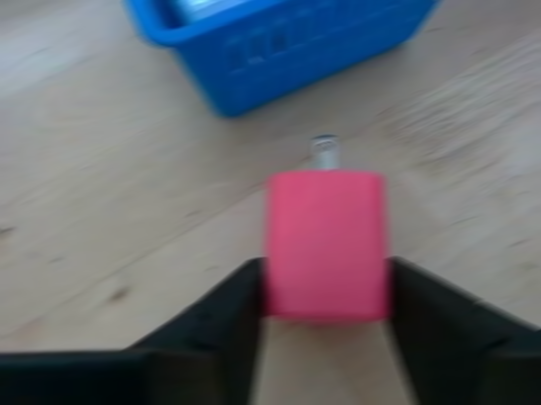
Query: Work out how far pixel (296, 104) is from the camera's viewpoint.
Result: About 0.143 m.
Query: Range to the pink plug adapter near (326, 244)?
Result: Approximately 0.090 m.
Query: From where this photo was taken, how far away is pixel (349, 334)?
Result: About 0.111 m.
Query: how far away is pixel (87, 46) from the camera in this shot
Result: Roughly 0.162 m from the viewpoint.
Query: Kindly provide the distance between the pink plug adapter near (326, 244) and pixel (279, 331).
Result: The distance is about 0.039 m.
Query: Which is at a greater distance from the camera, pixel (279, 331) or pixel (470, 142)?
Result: That's pixel (470, 142).
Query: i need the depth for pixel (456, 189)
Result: Depth: 0.126 m.
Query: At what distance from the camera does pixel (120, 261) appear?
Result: Its depth is about 0.124 m.
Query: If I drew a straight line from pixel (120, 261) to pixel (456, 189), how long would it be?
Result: roughly 0.119 m
